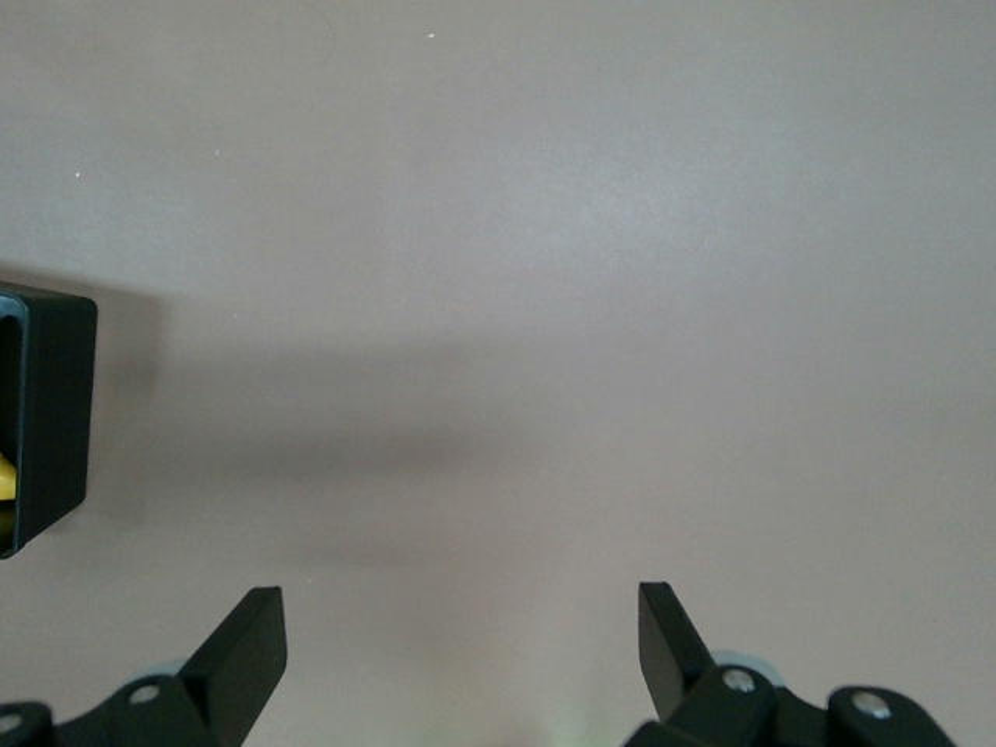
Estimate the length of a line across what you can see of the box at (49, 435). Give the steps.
Real size ≈ 22.8 cm
Endpoints: (49, 291), (49, 526)
Size in pixels = 526 − 291 = 235 px
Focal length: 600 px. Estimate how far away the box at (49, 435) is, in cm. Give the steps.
Distance = focal length × real size / size in pixels = 600 × 22.8 / 235 = 58.2 cm
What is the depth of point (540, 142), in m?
0.566
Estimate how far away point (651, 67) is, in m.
0.551
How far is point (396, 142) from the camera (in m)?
0.569
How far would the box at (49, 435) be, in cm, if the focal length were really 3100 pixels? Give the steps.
Distance = focal length × real size / size in pixels = 3100 × 22.8 / 235 = 300.8 cm
